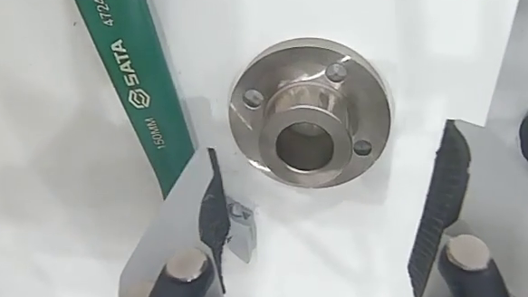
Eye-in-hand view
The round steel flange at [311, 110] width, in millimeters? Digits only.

56

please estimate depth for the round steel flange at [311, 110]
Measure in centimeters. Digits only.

13.8

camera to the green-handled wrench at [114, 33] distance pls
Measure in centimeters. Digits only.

13.6

